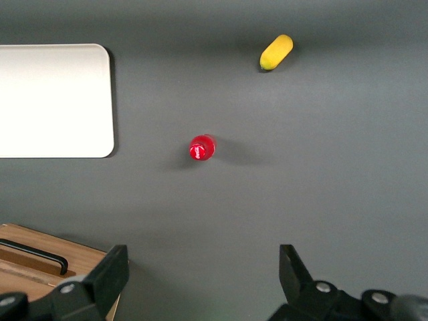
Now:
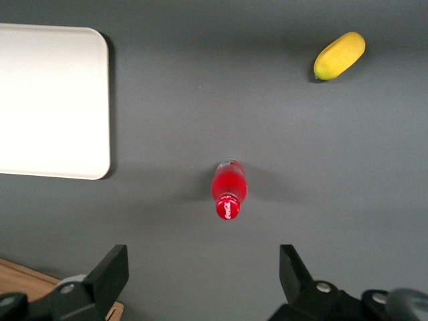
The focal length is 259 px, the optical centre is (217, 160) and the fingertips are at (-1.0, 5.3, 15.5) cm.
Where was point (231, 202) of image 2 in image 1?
[199, 147]
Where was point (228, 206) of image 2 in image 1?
[197, 150]
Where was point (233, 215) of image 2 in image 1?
[202, 156]
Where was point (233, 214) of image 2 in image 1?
[202, 155]
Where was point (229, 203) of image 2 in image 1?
[197, 148]
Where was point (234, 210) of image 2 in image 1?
[203, 153]
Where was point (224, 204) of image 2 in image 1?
[194, 148]
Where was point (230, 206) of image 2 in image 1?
[199, 150]
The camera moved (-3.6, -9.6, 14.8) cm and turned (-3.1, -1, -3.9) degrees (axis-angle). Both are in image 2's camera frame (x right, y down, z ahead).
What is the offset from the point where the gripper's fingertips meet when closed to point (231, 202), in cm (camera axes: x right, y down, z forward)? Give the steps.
In image 1: (199, 147)
Lens distortion: small
Without the rotation = (199, 147) rotated by (3.1, 1, 3.9) degrees = (205, 132)
Parallax in y = 132 − 202 = -70 px
Pixels from centre = 132 − 160 = -28 px
Depth = (focal length × move down − pixels from centre × move ahead) / parallax = (259 × (-9.6) − (-28) × 14.8) / (-70) = (-2486.4 − (-414.4)) / (-70) = -2072 / (-70) = 29.6 cm
Right of the camera = (x − centre x) × depth / focal length = (231 − 217) × 29.6 / 259 = 1.6 cm
Down from the camera = (y − centre y) × depth / focal length = (202 − 160) × 29.6 / 259 = 4.8 cm
From the fingertips = (right, down, depth) − fingertips = (1.6, 4.8, 29.6) − (-1.0, 5.3, 15.5) = (2.6, -0.5, 14.1) cm
Between the fingers? no
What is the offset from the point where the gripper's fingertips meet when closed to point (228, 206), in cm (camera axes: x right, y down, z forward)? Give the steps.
In image 1: (197, 150)
Lens distortion: small
Without the rotation = (197, 150) rotated by (3.1, 1, 3.9) degrees = (203, 135)
Parallax in y = 135 − 206 = -71 px
Pixels from centre = 135 − 160 = -25 px
Depth = (focal length × move down − pixels from centre × move ahead) / parallax = (259 × (-9.6) − (-25) × 14.8) / (-71) = (-2486.4 − (-370)) / (-71) = -2116.4 / (-71) = 29.8 cm
Right of the camera = (x − centre x) × depth / focal length = (228 − 217) × 29.8 / 259 = 1.3 cm
Down from the camera = (y − centre y) × depth / focal length = (206 − 160) × 29.8 / 259 = 5.3 cm
From the fingertips = (right, down, depth) − fingertips = (1.3, 5.3, 29.8) − (-1.0, 5.3, 15.5) = (2.3, 0.0, 14.3) cm
Between the fingers? no
